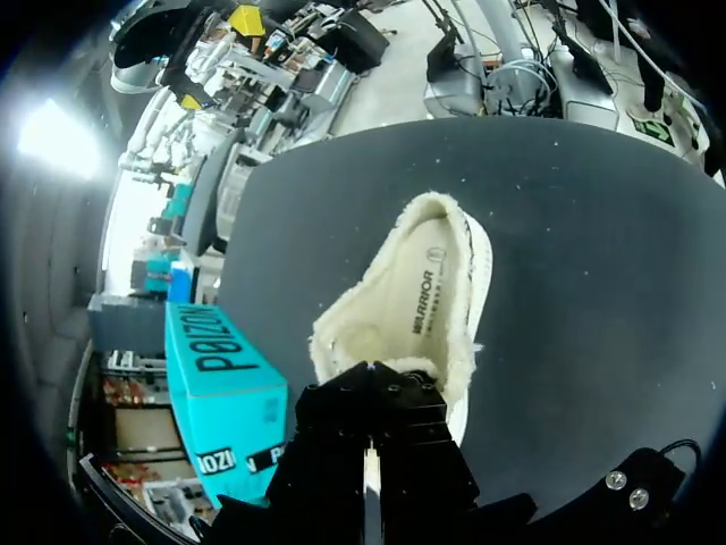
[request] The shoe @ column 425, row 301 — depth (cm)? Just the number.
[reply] 18
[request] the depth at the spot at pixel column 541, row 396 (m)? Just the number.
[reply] 0.14
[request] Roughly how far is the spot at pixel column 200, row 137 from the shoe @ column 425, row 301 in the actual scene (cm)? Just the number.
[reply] 475
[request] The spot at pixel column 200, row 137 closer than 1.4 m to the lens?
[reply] no
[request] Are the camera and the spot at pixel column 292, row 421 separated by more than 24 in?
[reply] no
